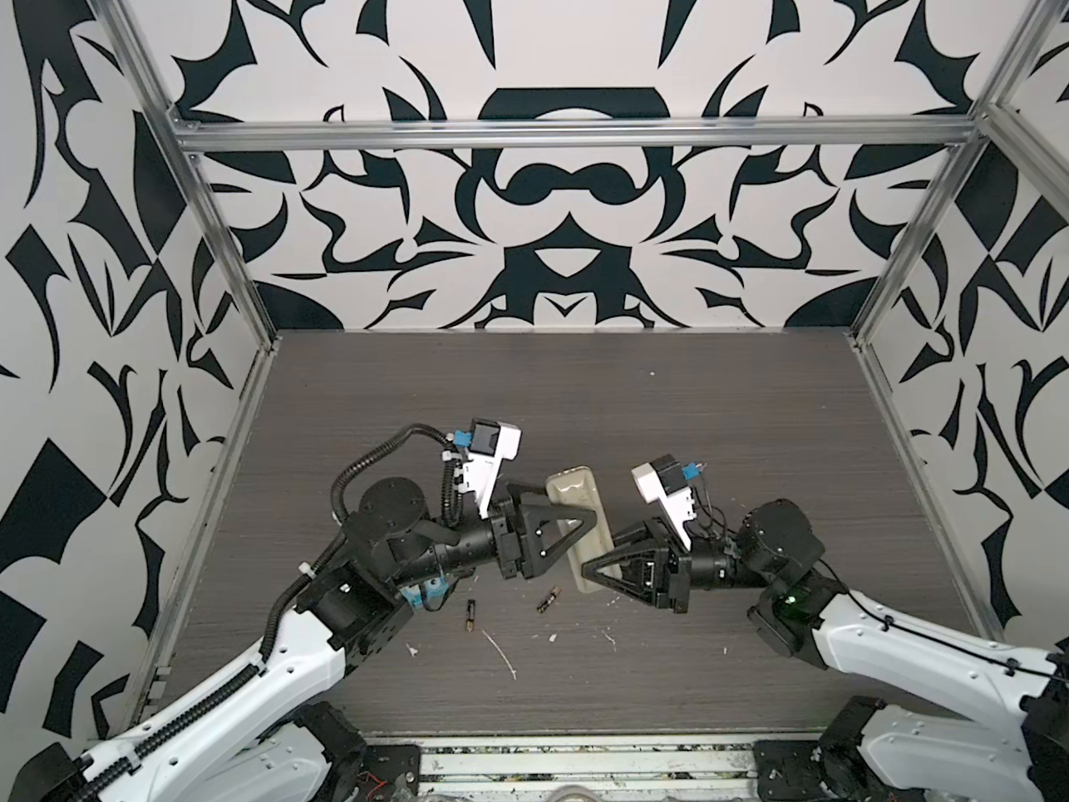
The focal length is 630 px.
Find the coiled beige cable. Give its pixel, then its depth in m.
(577, 788), 0.768 m
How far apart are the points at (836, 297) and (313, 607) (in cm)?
108.0
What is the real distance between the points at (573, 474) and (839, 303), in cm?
85.3
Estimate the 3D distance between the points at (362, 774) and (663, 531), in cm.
46.8
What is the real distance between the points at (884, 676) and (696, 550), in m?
0.192
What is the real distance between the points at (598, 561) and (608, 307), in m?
0.690
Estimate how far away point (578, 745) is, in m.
0.786
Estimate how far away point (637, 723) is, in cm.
79.9
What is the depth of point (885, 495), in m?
1.014
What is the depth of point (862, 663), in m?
0.569
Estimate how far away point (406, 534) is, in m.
0.530
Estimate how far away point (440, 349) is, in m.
1.216
